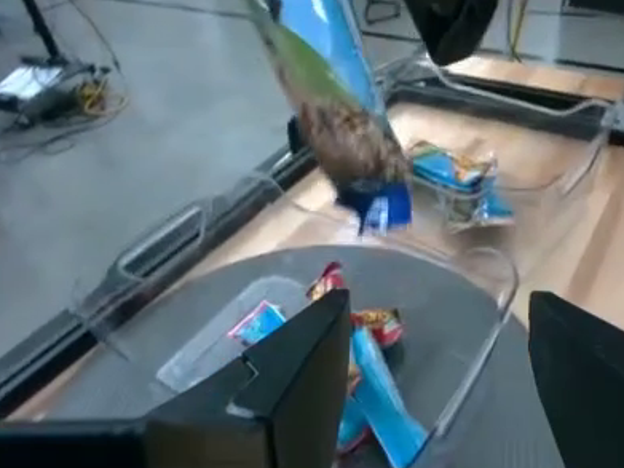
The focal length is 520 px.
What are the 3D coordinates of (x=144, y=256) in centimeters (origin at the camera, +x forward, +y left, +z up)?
(53.3, 16.0, -2.1)

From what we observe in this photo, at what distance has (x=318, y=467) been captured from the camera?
0.269 ft

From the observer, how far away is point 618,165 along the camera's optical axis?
527 mm

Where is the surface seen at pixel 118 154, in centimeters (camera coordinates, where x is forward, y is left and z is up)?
(276.2, 95.5, 40.5)

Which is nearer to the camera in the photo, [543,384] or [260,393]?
[260,393]

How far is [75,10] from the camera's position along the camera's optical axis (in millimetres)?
4235

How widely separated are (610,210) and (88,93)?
3.25 metres

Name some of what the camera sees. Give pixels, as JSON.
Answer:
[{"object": "blue-wrapped granola bar", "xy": [316, 66]}]

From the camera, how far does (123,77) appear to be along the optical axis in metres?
3.59

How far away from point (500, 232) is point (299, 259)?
196 millimetres

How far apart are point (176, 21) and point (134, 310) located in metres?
4.38

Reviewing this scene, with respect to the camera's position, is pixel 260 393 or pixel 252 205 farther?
pixel 252 205

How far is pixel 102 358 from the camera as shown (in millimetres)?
449

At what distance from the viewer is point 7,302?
2.03 meters

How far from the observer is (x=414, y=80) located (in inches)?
29.12

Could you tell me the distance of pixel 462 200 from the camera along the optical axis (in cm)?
48.8

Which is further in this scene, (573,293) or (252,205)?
(252,205)

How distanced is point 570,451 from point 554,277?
1.257 ft
